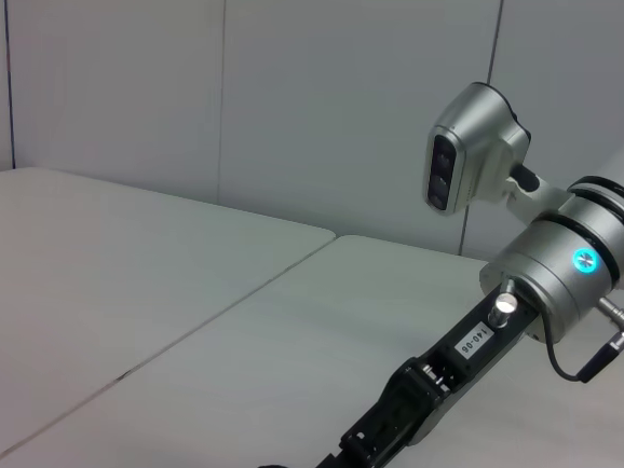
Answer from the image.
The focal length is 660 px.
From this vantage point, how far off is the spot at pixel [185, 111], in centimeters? 99.3 cm.
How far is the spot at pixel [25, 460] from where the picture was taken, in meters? 0.412 m.
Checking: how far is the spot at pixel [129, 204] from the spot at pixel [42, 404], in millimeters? 524 mm.
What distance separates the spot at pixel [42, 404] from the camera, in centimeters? 47.1 cm.
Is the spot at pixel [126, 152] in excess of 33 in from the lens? Yes.
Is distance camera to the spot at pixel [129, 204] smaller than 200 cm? Yes.
